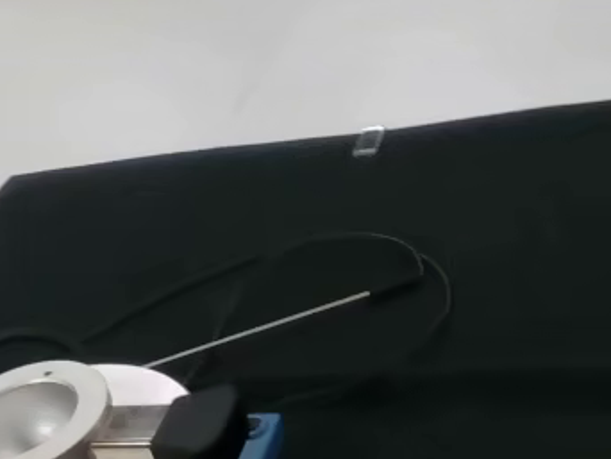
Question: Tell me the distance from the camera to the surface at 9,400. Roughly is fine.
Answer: 459 millimeters

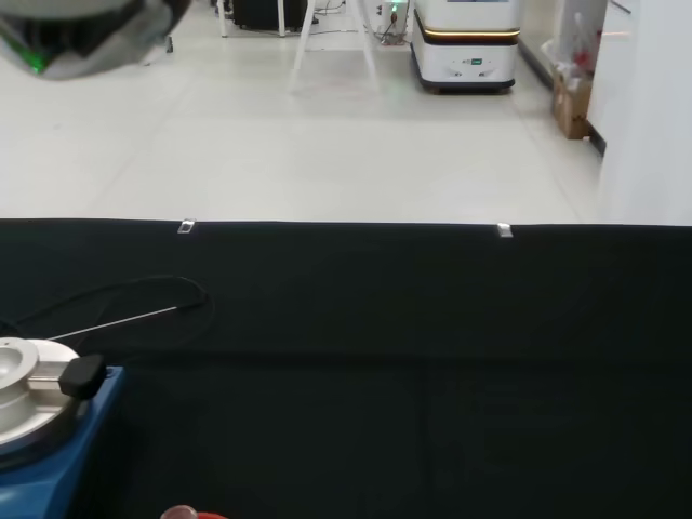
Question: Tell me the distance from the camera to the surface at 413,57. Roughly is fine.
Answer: 4592 millimeters

